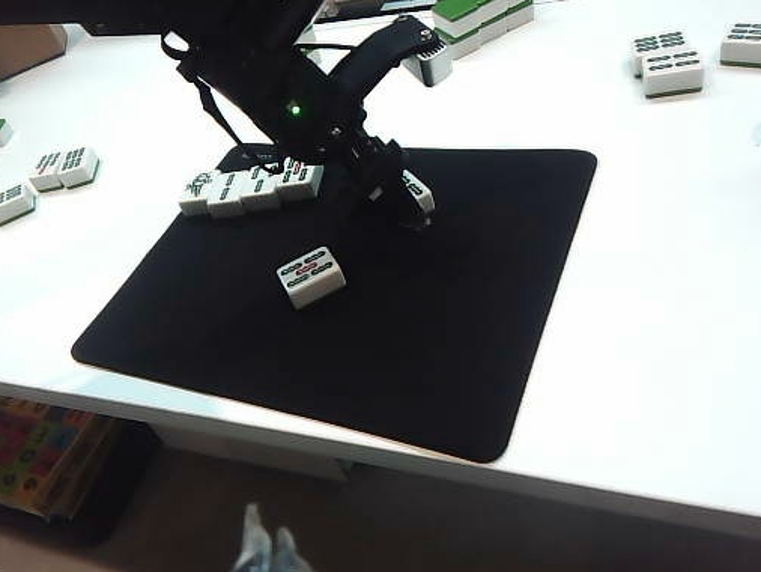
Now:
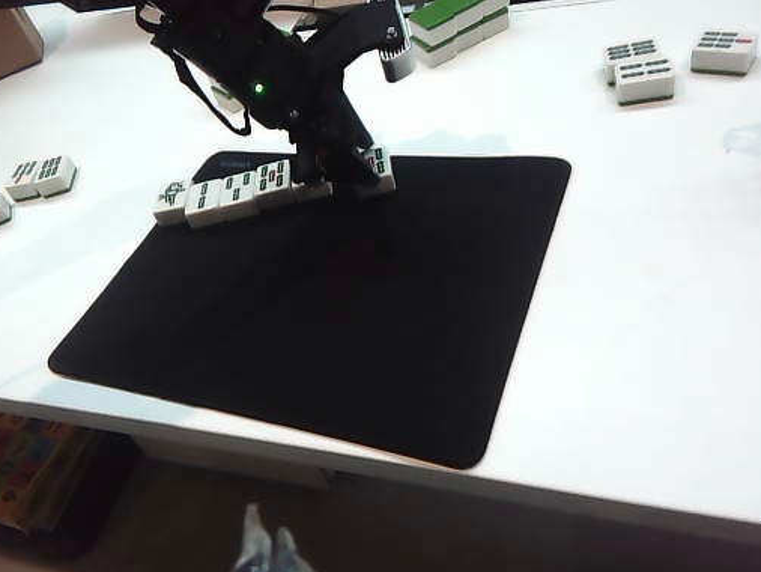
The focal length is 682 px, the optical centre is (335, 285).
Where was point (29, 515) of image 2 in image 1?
[50, 502]
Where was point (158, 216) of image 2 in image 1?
[183, 205]
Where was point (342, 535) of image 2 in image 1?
[359, 527]
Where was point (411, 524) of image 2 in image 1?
[428, 518]
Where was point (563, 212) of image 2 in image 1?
[588, 206]
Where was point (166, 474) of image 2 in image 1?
[184, 464]
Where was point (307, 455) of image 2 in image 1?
[328, 446]
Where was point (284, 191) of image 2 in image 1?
[307, 185]
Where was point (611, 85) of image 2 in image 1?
[638, 77]
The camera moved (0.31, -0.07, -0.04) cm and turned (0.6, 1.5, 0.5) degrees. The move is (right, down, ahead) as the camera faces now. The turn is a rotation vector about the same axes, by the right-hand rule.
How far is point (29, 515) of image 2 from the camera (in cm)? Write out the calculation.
Match in image 1: (50, 502)
Lens distortion: small
Corrected for the turn = (50, 502) rotated by (-0.6, -1.5, -0.5) degrees = (30, 515)
Parallax in x = 30 - 29 = 1 px, too small to triangulate
Depth: about 120.2 cm
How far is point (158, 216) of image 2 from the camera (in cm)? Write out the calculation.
Match in image 1: (183, 205)
Lens distortion: small
Corrected for the turn = (183, 205) rotated by (-0.6, -1.5, -0.5) degrees = (164, 213)
Parallax in x = 164 - 158 = 6 px, too small to triangulate
Depth: about 63.8 cm
